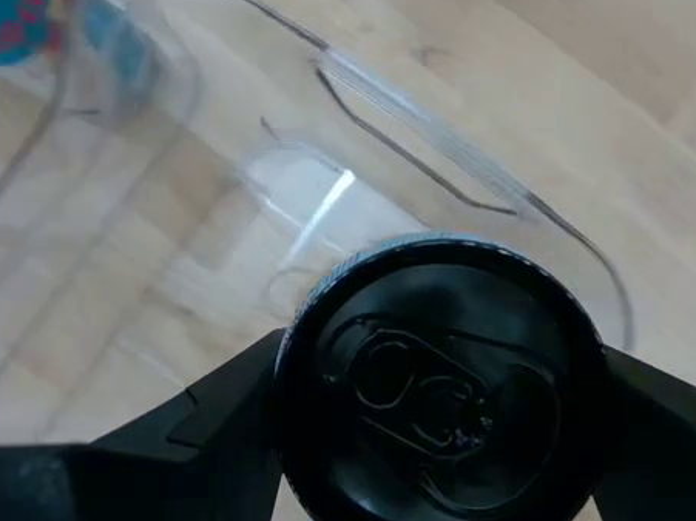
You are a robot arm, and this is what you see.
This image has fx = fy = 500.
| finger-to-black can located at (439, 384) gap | 29 millimetres |
